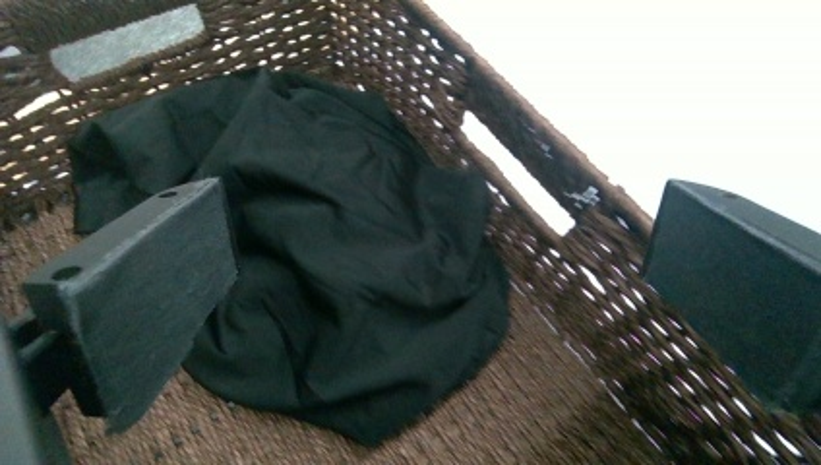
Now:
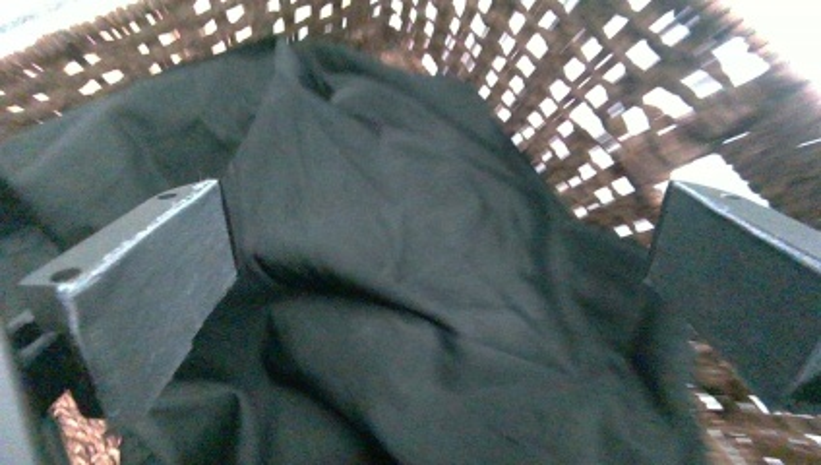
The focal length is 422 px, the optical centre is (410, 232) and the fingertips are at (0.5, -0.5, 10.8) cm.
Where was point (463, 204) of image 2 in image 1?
[359, 151]
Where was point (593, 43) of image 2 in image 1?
[417, 60]
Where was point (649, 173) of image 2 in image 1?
[455, 127]
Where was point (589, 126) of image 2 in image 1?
[429, 107]
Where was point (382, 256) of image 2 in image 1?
[305, 170]
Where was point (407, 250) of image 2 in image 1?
[320, 169]
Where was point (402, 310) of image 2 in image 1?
[313, 197]
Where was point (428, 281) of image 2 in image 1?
[329, 183]
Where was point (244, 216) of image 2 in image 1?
[230, 151]
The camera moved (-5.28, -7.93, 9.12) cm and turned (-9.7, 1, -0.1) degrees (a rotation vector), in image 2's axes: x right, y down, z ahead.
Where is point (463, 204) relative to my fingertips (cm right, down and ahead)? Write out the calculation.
In image 1: (359, 151)
Lens distortion: small
Corrected for the turn = (359, 151) rotated by (9.7, -1, 0.1) degrees = (349, 73)
Disparity in y = 73 − 204 = -131 px
Pixels from centre = 73 − 232 = -159 px
Depth = (focal length × move down − pixels from centre × move ahead) ÷ disparity = (422 × (-7.93) − (-159) × 9.12) ÷ (-131) = (-3346.46 − (-1450.08)) ÷ (-131) = -1896.38 ÷ (-131) = 14.5 cm
Right of the camera = (x − centre x) × depth ÷ focal length = (463 − 410) × 14.5 ÷ 422 = 1.8 cm
Down from the camera = (y − centre y) × depth ÷ focal length = (204 − 232) × 14.5 ÷ 422 = -1.0 cm
From the fingertips = (right, down, depth) − fingertips = (1.8, -1.0, 14.5) − (0.5, -0.5, 10.8) = (1.3, -0.5, 3.7) cm
Between the fingers? no
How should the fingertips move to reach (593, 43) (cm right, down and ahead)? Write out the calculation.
In image 1: (417, 60)
Lens distortion: small
Corrected for the turn = (417, 60) rotated by (9.7, -1, 0.1) degrees = (410, -30)
Disparity in x = 410 − 593 = -183 px
Pixels from centre = 410 − 410 = 0 px
Depth = (focal length × move right − pixels from centre × move ahead) ÷ disparity = (422 × (-5.28) − 0 × 9.12) ÷ (-183) = (-2228.16 − 0) ÷ (-183) = -2228.16 ÷ (-183) = 12.2 cm
Right of the camera = (x − centre x) × depth ÷ focal length = (593 − 410) × 12.2 ÷ 422 = 5.3 cm
Down from the camera = (y − centre y) × depth ÷ focal length = (43 − 232) × 12.2 ÷ 422 = -5.5 cm
From the fingertips = (right, down, depth) − fingertips = (5.3, -5.5, 12.2) − (0.5, -0.5, 10.8) = (4.8, -5.0, 1.4) cm
Between the fingers? no
